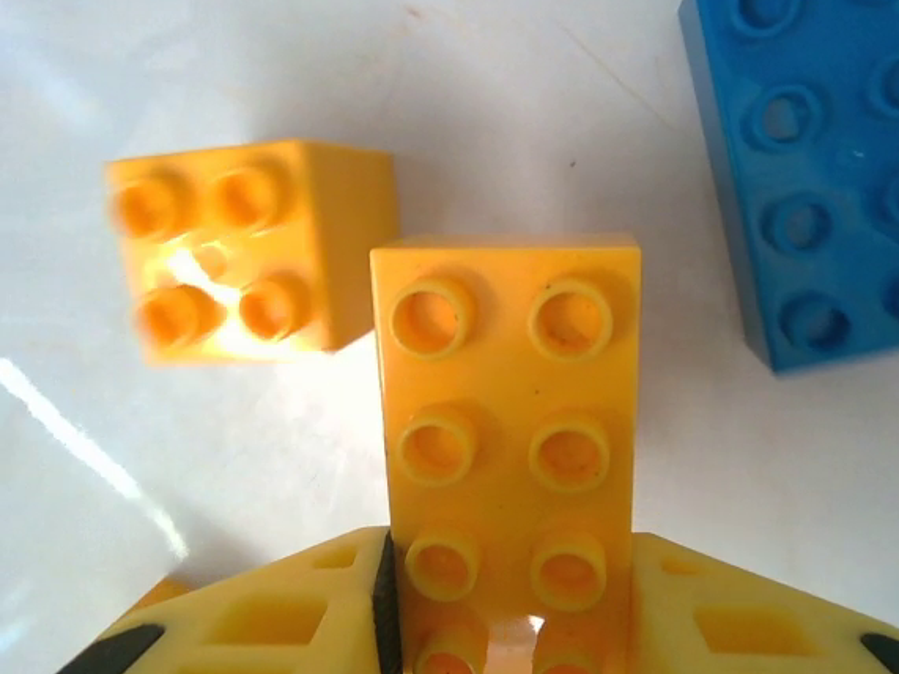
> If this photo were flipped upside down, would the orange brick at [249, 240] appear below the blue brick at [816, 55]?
no
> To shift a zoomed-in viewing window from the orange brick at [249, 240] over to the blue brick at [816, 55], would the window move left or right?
right
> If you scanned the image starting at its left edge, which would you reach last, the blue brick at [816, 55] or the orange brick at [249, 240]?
the blue brick
